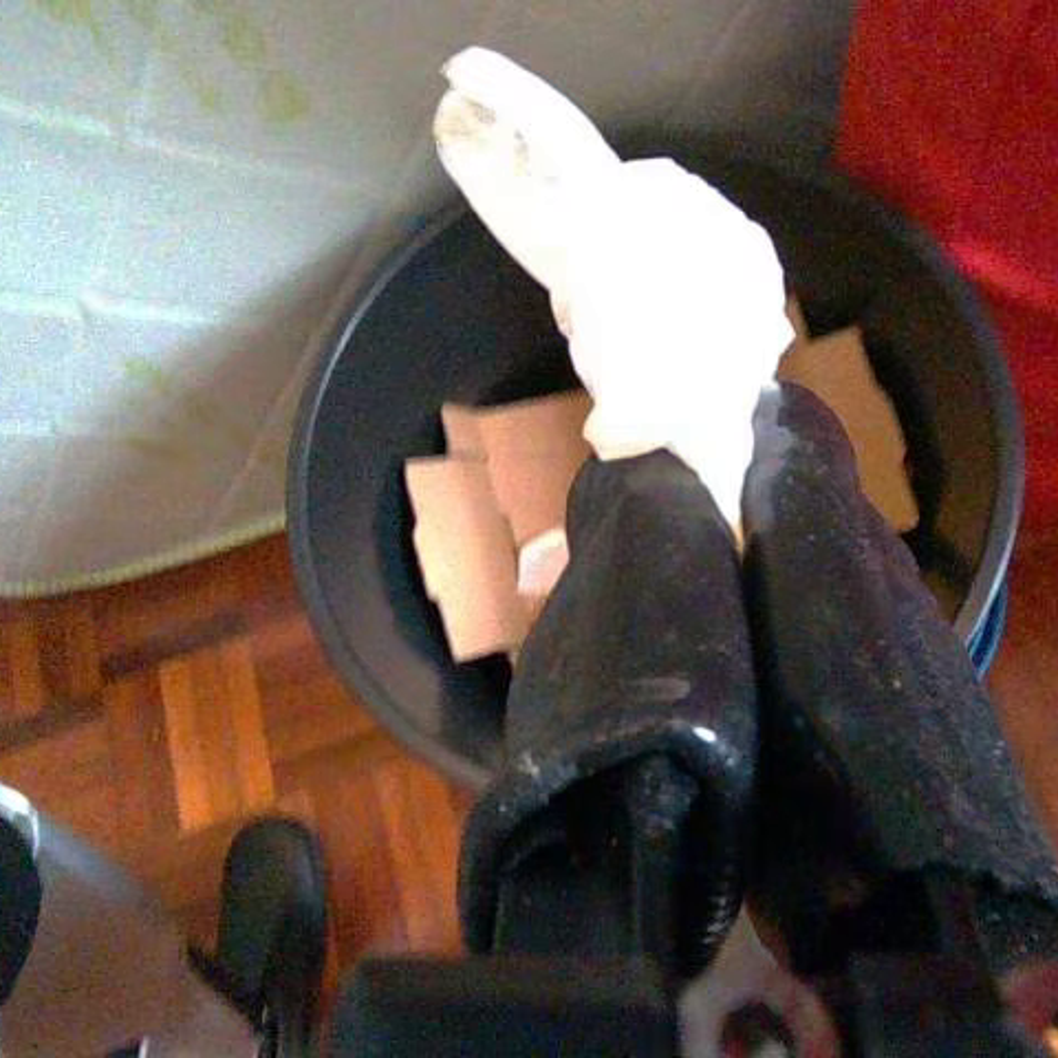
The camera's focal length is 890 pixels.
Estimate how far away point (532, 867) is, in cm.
5.8
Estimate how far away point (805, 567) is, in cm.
6.4
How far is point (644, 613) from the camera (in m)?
0.058
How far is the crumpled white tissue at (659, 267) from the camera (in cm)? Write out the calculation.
Physical size ≈ 2.3 cm
Edges: (556, 321), (749, 221)
Size in the image = √((749 - 556)² + (321 - 221)²) = 217 px
Distance = focal length · physical size / size in the image = 890 · 2.3 / 217 = 9.4 cm
